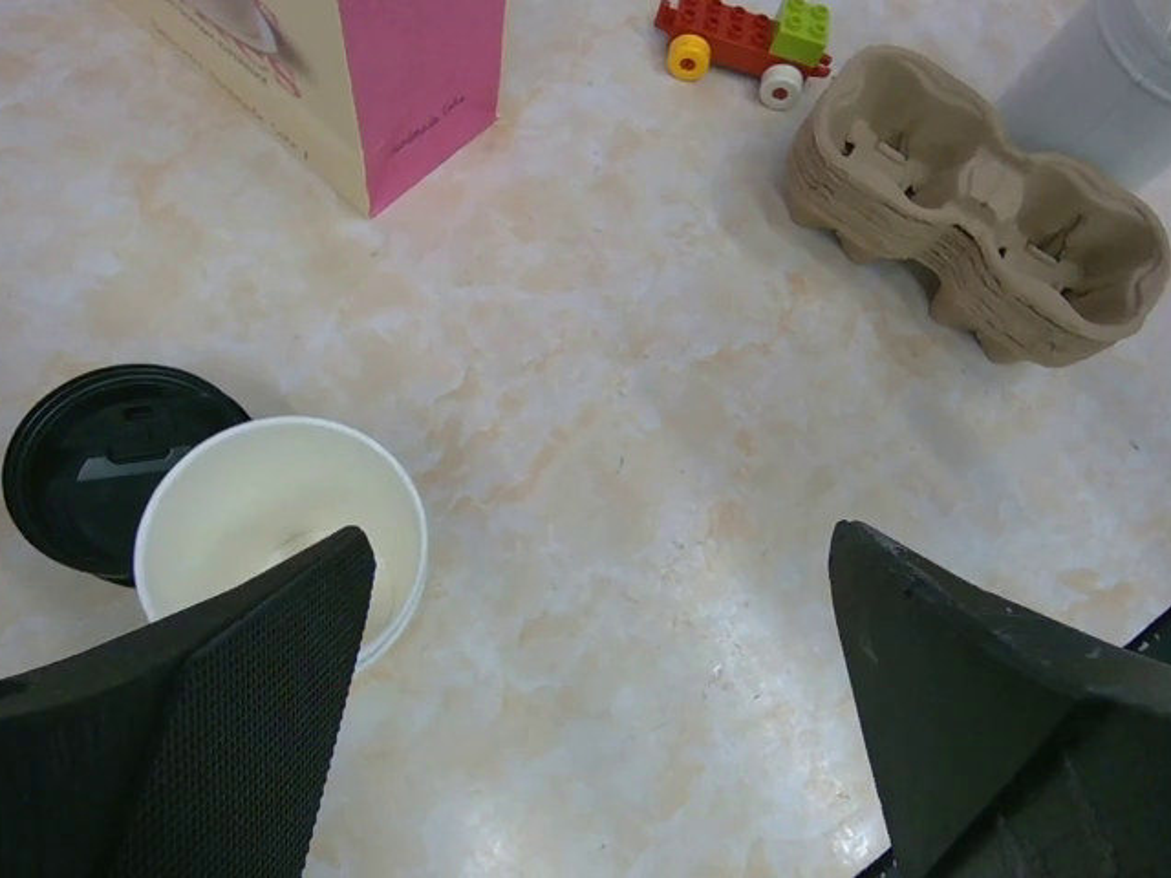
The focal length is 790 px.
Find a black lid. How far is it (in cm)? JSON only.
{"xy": [99, 439], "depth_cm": 33.3}
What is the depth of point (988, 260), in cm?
42.1
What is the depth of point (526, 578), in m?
0.39
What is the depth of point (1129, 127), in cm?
43.3
